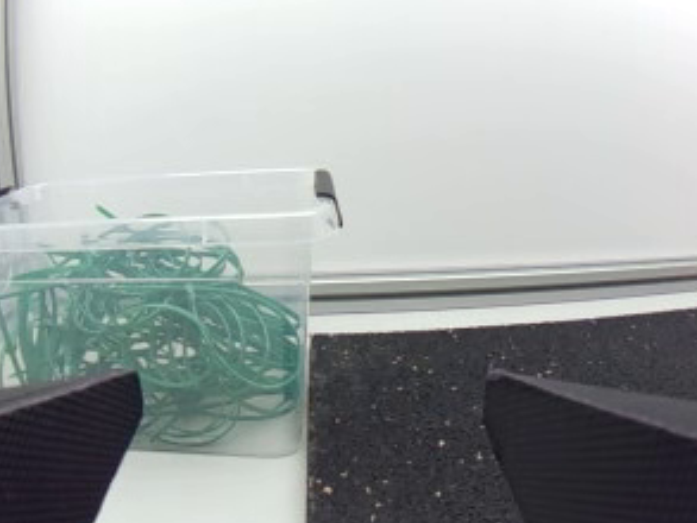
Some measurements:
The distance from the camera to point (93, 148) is 22.9 in.
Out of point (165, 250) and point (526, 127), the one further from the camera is point (526, 127).
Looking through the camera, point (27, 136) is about 22.5 in away.
